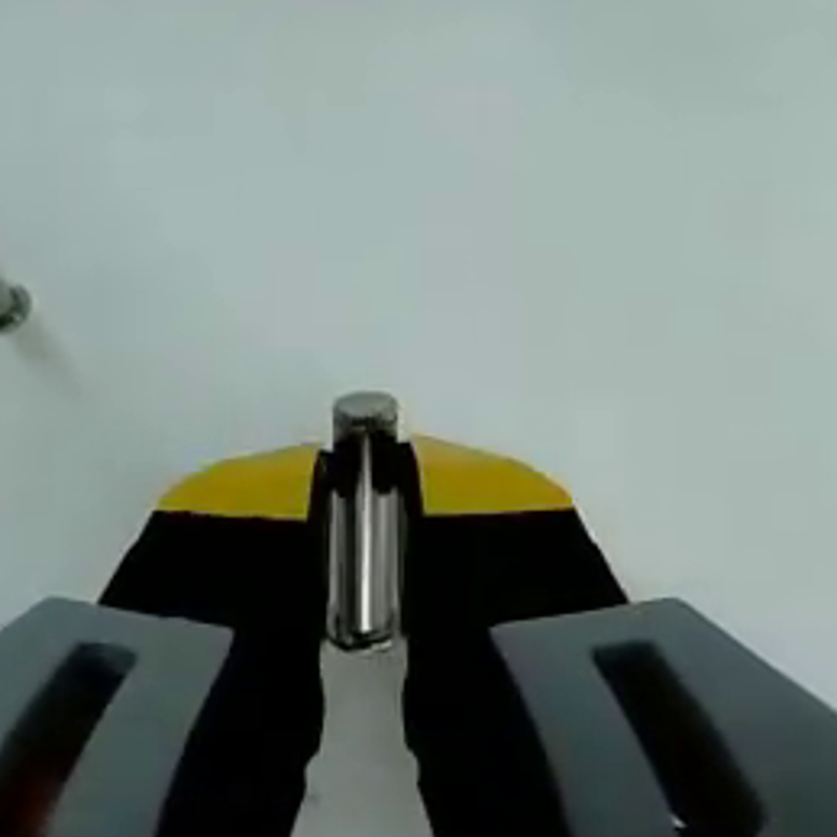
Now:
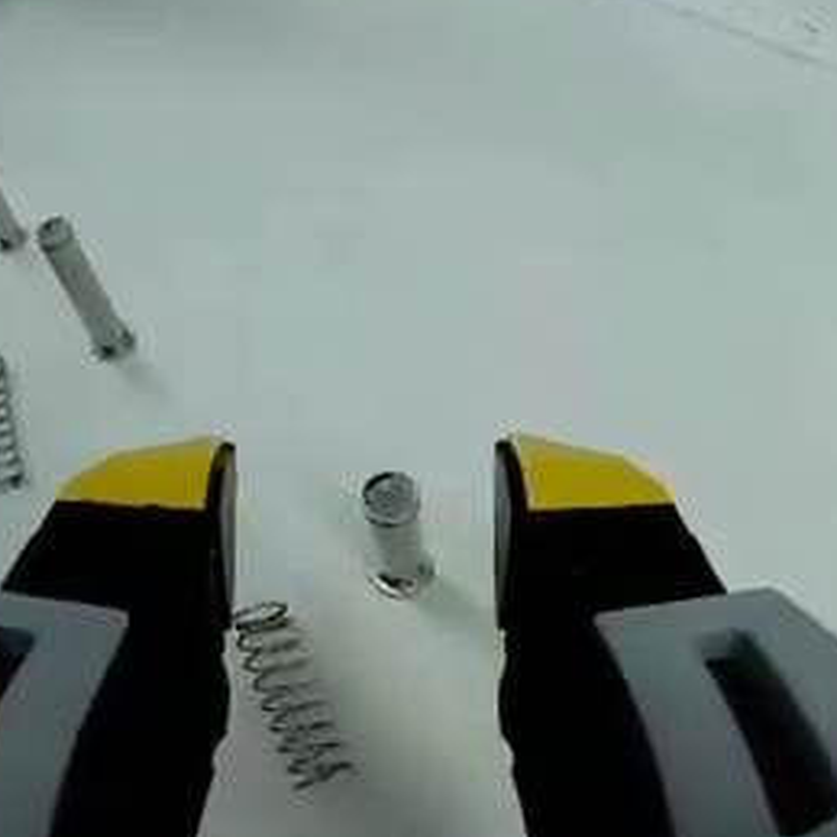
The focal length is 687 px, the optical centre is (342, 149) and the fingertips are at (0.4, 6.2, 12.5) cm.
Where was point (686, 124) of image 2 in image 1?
out of view
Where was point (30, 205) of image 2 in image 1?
out of view
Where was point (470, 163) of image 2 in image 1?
[407, 32]
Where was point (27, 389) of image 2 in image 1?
out of view
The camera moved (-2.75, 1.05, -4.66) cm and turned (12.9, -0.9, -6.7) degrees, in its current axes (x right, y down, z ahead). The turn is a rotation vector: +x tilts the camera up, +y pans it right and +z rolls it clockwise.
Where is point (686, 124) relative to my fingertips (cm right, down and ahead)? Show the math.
Same point in image 1: out of view, so can't triangulate
Depth by eye: about 28.7 cm
Right of the camera: about 15.8 cm
Down from the camera: about -1.1 cm
Offset = (right, down, depth) - fingertips = (15.8, -1.1, 28.7) - (0.4, 6.2, 12.5) = (15.4, -7.3, 16.2) cm
Between the fingers? no
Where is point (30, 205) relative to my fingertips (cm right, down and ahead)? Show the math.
Same point in image 1: out of view, so can't triangulate
Depth by eye: about 29.2 cm
Right of the camera: about -14.3 cm
Down from the camera: about 2.6 cm
Offset = (right, down, depth) - fingertips = (-14.3, 2.6, 29.2) - (0.4, 6.2, 12.5) = (-14.7, -3.6, 16.7) cm
Between the fingers? no
